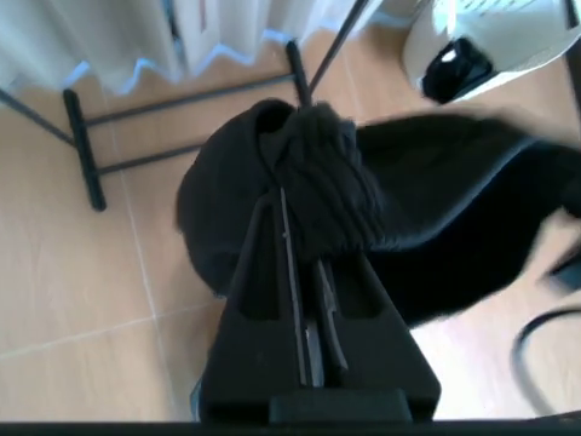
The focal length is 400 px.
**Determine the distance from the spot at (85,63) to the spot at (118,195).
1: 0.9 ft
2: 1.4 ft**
2

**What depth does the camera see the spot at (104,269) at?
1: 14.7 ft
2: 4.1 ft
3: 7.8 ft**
2

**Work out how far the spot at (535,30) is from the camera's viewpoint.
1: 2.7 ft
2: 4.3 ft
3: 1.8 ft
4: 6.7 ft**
2

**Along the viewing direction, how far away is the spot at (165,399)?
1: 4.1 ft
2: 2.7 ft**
1

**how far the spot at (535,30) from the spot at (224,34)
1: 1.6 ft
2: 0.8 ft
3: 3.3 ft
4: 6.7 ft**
3

